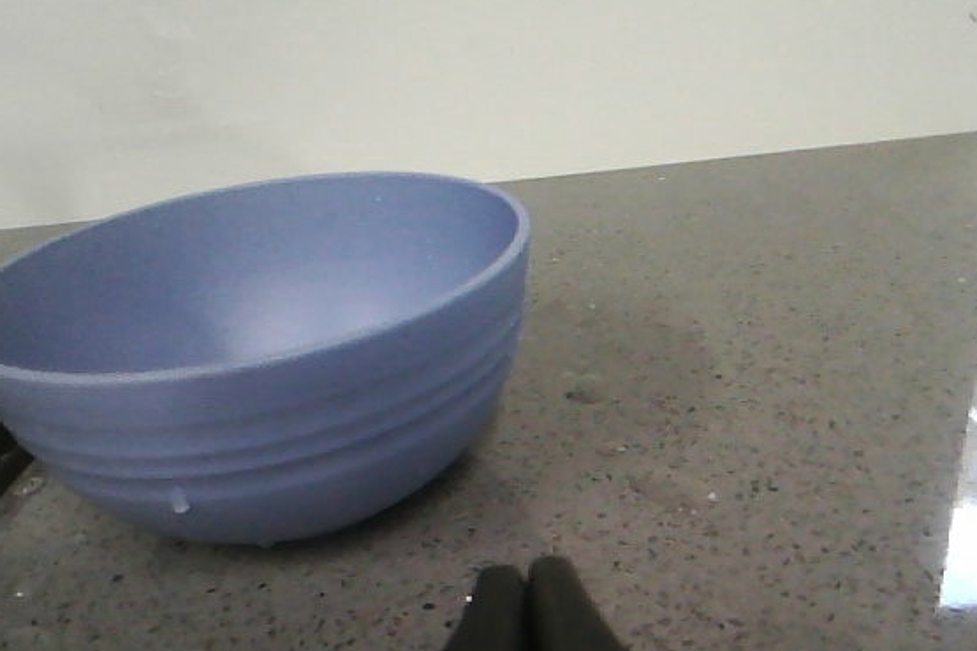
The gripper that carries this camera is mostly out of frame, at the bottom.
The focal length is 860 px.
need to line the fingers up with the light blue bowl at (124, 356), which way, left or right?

left

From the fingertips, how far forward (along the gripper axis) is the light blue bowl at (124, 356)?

6 in

